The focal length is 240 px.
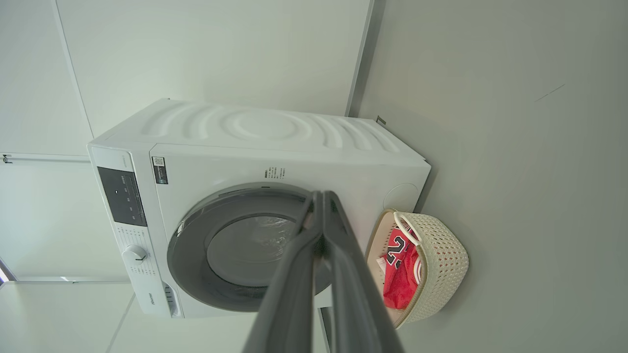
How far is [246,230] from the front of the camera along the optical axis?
2.293 ft

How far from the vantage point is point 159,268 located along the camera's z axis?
0.703 metres

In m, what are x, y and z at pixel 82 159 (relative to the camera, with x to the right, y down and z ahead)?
(-1.331, -0.216, 1.341)

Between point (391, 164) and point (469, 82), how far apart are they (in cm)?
28.7

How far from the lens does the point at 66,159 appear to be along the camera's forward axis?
1336 millimetres

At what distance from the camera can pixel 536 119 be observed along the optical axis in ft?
1.456

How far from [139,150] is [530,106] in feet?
2.666

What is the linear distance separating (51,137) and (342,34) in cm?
160.5

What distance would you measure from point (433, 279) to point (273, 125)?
583 millimetres

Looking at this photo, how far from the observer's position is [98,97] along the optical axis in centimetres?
109.1

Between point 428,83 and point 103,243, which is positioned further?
point 103,243

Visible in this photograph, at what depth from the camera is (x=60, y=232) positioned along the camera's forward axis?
1.609m

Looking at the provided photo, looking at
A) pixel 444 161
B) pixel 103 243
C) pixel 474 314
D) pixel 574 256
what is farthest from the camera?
pixel 103 243

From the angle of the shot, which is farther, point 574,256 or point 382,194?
point 382,194

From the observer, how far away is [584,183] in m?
0.364

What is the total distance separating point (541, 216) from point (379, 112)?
76.7 cm

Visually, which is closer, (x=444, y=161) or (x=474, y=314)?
(x=474, y=314)

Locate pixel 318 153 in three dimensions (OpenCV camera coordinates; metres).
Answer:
(0.010, -0.109, 0.600)

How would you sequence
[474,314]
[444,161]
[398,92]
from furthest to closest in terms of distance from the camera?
[398,92] > [444,161] > [474,314]

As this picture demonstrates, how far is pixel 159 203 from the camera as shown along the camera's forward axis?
1.938 ft

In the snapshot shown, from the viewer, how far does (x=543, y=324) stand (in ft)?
1.331

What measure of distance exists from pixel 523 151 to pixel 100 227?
7.349ft

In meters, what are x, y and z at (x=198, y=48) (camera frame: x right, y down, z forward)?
(-0.489, -0.632, 1.004)
